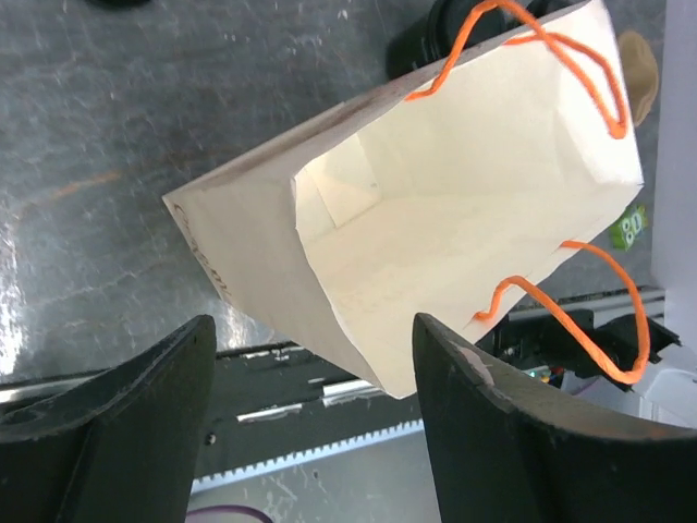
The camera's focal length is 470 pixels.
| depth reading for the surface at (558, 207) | 0.310 m |
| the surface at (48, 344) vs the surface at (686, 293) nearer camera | The surface at (48, 344) |
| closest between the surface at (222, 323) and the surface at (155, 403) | The surface at (155, 403) |
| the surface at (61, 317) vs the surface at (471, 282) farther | The surface at (61, 317) |
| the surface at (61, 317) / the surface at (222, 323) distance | 0.137 m |
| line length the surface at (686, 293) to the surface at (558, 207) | 0.657 m |
